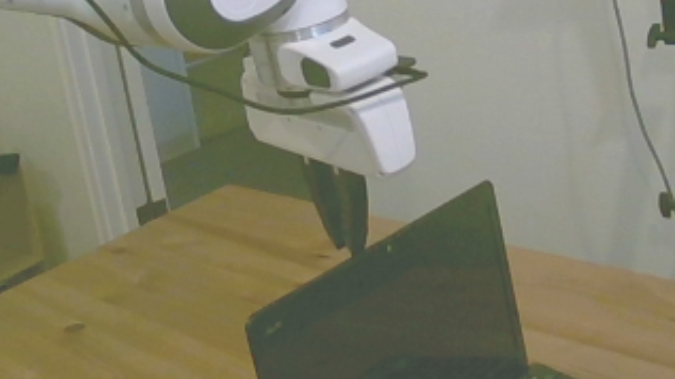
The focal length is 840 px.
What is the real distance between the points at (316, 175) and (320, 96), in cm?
11.2
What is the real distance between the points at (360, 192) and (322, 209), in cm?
5.2
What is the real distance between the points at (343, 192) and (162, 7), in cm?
23.9
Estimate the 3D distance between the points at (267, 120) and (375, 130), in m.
0.160
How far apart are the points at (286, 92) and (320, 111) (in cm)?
3.3
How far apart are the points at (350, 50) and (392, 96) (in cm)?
4.9
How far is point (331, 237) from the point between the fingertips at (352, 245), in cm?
2.1
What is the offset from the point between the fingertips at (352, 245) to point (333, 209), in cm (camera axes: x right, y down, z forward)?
-1.7, -3.4, -0.5
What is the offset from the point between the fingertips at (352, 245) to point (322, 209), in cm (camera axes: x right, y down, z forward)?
-2.7, -3.4, -0.5
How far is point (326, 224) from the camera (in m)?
0.769
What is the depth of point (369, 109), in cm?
63.9
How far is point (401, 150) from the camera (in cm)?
65.6
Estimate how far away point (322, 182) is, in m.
0.753
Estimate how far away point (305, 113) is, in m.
0.717
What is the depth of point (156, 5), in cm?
58.3
